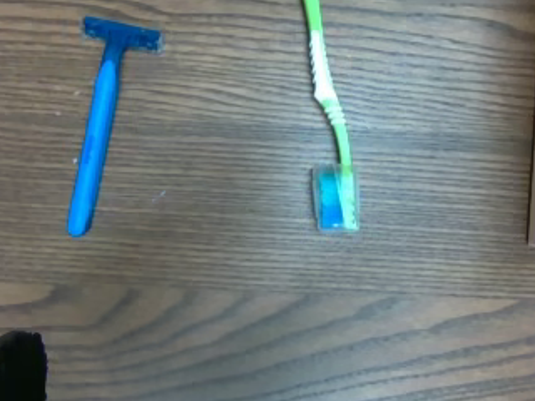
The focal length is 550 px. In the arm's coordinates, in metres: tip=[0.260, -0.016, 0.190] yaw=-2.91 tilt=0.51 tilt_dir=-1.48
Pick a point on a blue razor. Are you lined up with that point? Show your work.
Blue razor: pixel (122, 35)
Going straight down, the gripper lands at: (270, 250)
Gap right in the image ≈ -0.078 m
Gap up in the image ≈ 0.111 m
Image right, in the arm's axes = (cos(yaw), sin(yaw)) = (cos(-2.91), sin(-2.91)) = (-0.973, -0.230)
Image up, in the arm's axes = (-sin(yaw), cos(yaw)) = (0.230, -0.973)
Move = gap right × image right + gap up × image up = -0.078 × (-0.973, -0.230) + 0.111 × (0.230, -0.973) = (0.101, -0.090) m
New position = tip + move = (0.260, -0.016) + (0.101, -0.090) = (0.361, -0.106) m
Length of the move = √(0.101² + (-0.090)²) = 0.135 m
Lined up (within 0.02 m)? 0.135 ≥ 0.02, so no
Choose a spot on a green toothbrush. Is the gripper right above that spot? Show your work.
Green toothbrush: pixel (335, 176)
Going straight down, the gripper lands at: (270, 250)
Gap right in the image ≈ 0.033 m
Gap up in the image ≈ 0.040 m
Image right, in the arm's axes = (cos(yaw), sin(yaw)) = (cos(-2.91), sin(-2.91)) = (-0.973, -0.230)
Image up, in the arm's axes = (-sin(yaw), cos(yaw)) = (0.230, -0.973)
Move = gap right × image right + gap up × image up = 0.033 × (-0.973, -0.230) + 0.040 × (0.230, -0.973) = (-0.023, -0.047) m
New position = tip + move = (0.260, -0.016) + (-0.023, -0.047) = (0.237, -0.063) m
Length of the move = √((-0.023)² + (-0.047)²) = 0.052 m
Lined up (within 0.02 m)? 0.052 ≥ 0.02, so no
